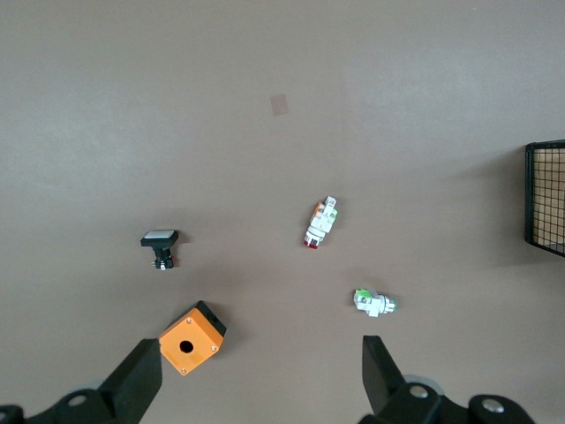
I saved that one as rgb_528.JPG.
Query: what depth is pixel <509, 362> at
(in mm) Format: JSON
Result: {"estimate_mm": 586}
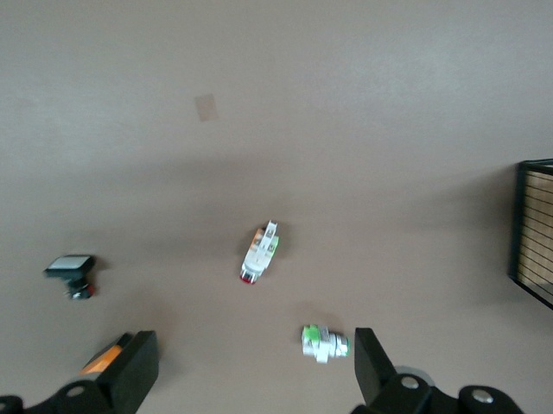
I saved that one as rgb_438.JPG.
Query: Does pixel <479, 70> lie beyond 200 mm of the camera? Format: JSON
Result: {"estimate": true}
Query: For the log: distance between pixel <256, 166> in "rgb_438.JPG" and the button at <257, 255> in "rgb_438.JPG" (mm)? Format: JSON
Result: {"estimate_mm": 110}
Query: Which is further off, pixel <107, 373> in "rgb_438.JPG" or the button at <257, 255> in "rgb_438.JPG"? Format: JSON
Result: {"estimate": "button at <257, 255> in \"rgb_438.JPG\""}
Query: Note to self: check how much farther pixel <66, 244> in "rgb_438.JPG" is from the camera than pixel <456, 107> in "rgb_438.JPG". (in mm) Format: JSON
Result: {"estimate_mm": 70}
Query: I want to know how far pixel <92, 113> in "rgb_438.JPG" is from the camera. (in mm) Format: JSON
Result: {"estimate_mm": 406}
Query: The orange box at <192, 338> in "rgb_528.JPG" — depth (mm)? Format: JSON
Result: {"estimate_mm": 523}
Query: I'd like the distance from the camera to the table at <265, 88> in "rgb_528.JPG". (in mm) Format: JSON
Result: {"estimate_mm": 513}
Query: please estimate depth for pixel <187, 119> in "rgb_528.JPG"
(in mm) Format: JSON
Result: {"estimate_mm": 525}
